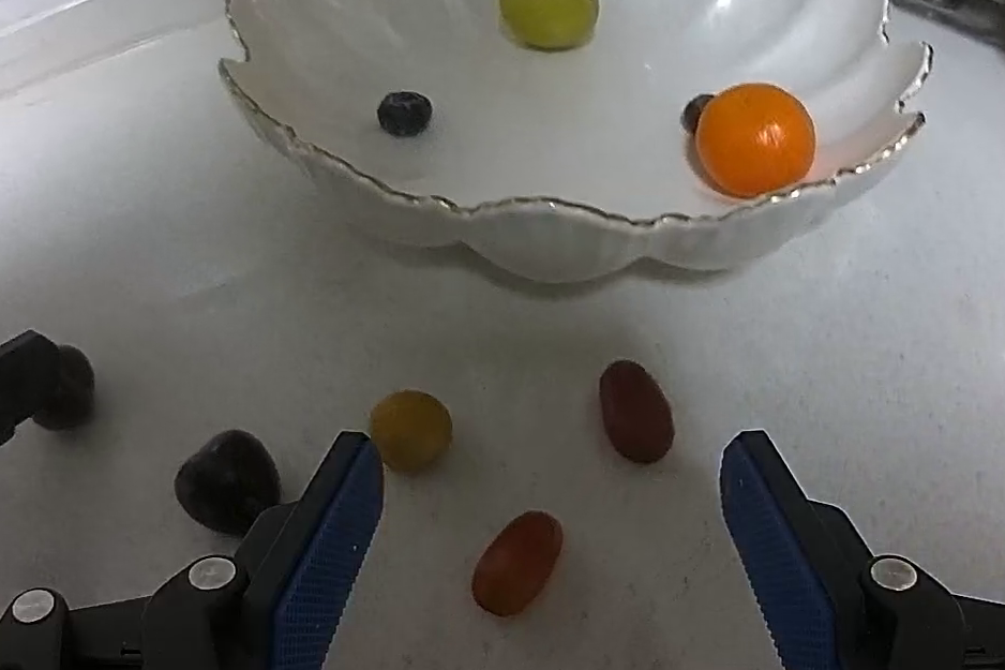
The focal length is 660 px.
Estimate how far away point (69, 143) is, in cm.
28.0
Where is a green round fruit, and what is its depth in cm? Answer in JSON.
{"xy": [549, 1], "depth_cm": 29.1}
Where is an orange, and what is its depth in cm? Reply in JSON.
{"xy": [755, 138], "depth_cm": 22.2}
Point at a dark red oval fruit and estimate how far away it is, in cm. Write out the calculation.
Position in the image: (635, 411)
Edges: (627, 359), (645, 466)
Size in the image = √((645 − 627)² + (466 − 359)²) = 109 px
Real size ≈ 3.1 cm
Distance = focal length × real size ÷ size in the image = 660 × 3.1 ÷ 109 = 18.8 cm
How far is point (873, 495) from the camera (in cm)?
17.2
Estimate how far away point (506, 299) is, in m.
0.219
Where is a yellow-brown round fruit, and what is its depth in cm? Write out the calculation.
Position in the image: (411, 428)
Edges: (395, 391), (431, 469)
Size in the image = √((431 − 395)² + (469 − 391)²) = 86 px
Real size ≈ 2.3 cm
Distance = focal length × real size ÷ size in the image = 660 × 2.3 ÷ 86 = 17.7 cm
